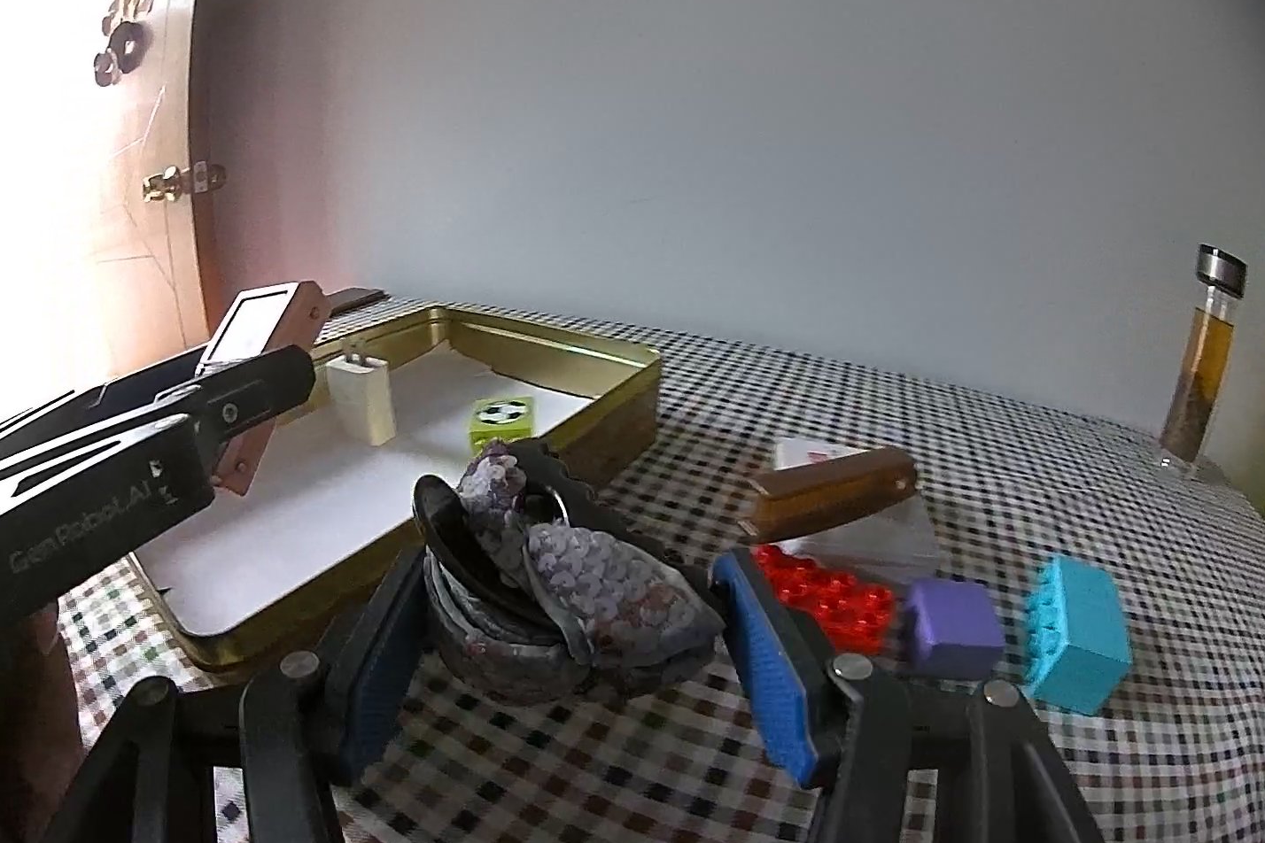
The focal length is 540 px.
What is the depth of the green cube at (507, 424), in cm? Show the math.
Real size ≈ 3.1 cm
Opposite edges: (469, 428), (532, 422)
Apparent size = √((532 − 469)² + (428 − 422)²) = 63 px
Distance from the camera = focal length × real size ÷ apparent size = 540 × 3.1 ÷ 63 = 26.6 cm
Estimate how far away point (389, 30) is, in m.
0.565
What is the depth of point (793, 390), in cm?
40.3
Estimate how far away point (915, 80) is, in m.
0.350
